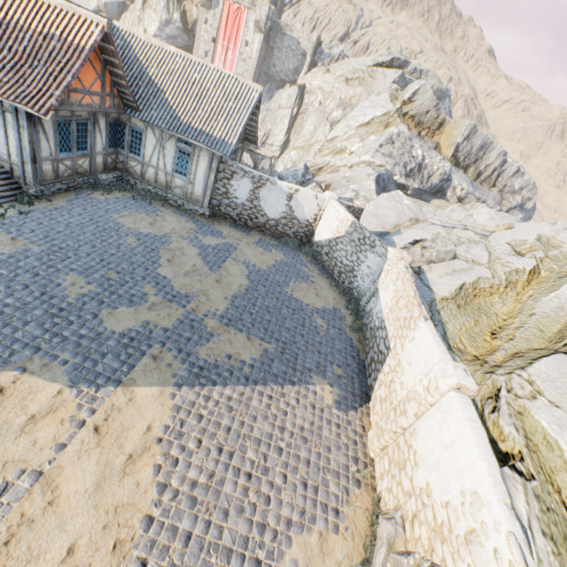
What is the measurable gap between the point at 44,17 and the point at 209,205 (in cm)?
838

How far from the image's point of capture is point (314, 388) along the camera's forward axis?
8.42 metres

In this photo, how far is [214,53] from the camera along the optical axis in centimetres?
3919

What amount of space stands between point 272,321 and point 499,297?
9.57 meters

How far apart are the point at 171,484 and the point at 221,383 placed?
2.46m

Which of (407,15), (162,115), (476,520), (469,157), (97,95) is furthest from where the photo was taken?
(407,15)

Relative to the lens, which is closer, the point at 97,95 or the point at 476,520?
the point at 476,520

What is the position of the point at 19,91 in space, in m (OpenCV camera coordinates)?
(-8.46, -6.14, 9.07)

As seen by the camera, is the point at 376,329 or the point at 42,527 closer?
the point at 42,527

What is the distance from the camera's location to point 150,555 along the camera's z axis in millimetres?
4516

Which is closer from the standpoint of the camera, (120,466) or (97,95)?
(120,466)

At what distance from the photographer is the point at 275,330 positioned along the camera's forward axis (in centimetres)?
988

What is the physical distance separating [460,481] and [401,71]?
45606mm

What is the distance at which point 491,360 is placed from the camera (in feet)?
28.9

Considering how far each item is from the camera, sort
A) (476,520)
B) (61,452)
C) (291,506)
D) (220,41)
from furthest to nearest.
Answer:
(220,41)
(291,506)
(61,452)
(476,520)

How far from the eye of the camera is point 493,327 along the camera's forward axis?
34.9ft

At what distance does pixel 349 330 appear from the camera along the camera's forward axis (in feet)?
37.5

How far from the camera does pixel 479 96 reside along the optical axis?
69938 millimetres

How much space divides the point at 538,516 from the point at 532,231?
16998 millimetres

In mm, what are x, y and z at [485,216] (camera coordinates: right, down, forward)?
(14170, -4682, 19844)

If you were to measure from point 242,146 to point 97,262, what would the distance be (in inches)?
416

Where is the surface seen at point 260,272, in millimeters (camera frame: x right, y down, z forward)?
(-1004, -492, 12602)

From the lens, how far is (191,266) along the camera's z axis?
11.1 meters
